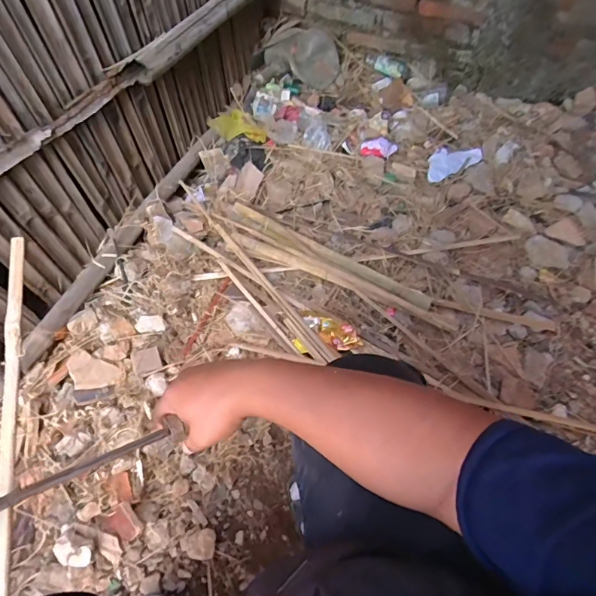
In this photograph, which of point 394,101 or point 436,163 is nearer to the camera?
point 436,163

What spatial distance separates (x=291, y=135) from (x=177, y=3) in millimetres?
436

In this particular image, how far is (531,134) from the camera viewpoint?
4.332 ft

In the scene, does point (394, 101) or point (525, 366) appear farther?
point (394, 101)

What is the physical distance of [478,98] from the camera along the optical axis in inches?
57.07

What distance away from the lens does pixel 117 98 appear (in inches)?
37.80

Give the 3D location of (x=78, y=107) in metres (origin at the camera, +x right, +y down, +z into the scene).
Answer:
(-0.441, -0.384, 0.851)

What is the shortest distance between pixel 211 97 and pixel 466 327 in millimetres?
1013

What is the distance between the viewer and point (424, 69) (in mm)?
1415

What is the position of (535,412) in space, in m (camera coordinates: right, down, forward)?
(0.464, 0.223, 0.827)

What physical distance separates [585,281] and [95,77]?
3.891 feet

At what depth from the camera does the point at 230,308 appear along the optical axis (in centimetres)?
96.6

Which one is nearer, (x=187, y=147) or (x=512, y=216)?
(x=512, y=216)

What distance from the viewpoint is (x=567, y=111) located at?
143.0 cm

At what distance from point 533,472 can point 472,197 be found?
3.288ft

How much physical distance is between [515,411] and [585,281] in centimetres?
39.6

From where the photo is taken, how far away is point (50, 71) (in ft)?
2.606

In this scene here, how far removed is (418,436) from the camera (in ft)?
1.155

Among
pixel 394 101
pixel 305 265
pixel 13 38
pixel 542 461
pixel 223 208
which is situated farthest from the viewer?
pixel 394 101

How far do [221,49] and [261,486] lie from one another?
1.223m

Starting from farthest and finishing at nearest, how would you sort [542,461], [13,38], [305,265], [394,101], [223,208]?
[394,101] > [223,208] > [305,265] > [13,38] > [542,461]

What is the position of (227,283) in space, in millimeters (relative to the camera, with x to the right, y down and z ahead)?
(-166, -35, 1000)

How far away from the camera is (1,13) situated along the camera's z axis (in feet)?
2.273
